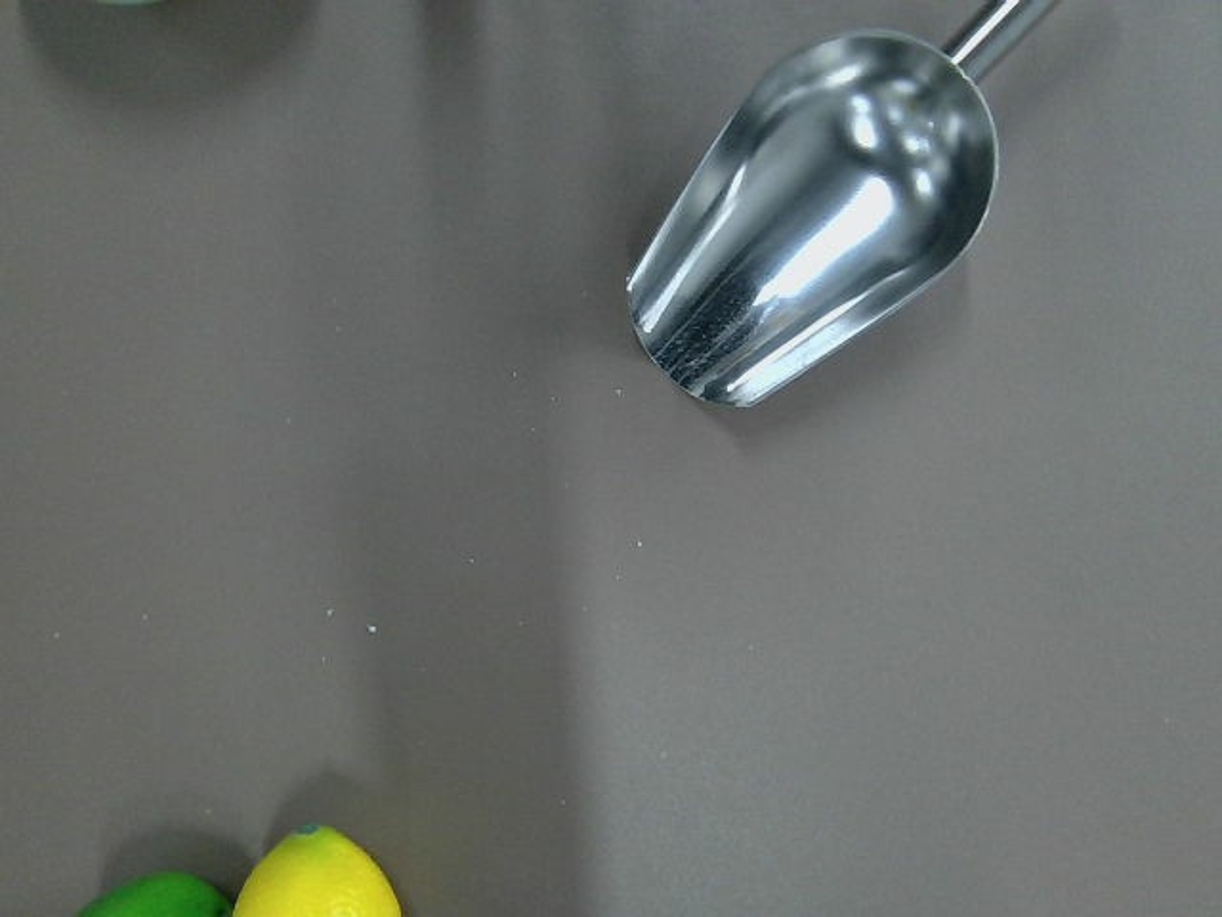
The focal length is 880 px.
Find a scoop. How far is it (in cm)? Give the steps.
Pixel: (846, 182)
Edge pixels: (746, 99), (953, 259)
Size in the image = √((953 − 746)² + (259 − 99)²) = 262 px
Real size ≈ 9.6 cm
Distance from the camera = focal length × real size / size in the image = 880 × 9.6 / 262 = 32.2 cm
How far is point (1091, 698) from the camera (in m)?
0.35
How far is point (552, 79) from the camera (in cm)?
36.3
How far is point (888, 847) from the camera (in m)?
0.35
